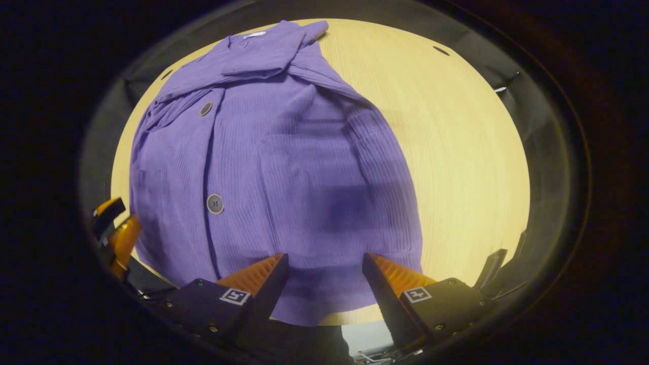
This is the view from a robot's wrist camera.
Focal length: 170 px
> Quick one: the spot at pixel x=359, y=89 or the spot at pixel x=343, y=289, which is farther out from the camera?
The spot at pixel x=359, y=89.
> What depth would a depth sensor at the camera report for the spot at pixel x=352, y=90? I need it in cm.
~11.8 centimetres.
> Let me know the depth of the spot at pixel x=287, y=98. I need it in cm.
~14.2 centimetres.
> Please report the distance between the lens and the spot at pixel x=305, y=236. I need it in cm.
~12.9 centimetres.
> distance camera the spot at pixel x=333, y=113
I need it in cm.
~14.1 centimetres.
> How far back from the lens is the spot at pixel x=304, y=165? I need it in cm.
~13.4 centimetres.
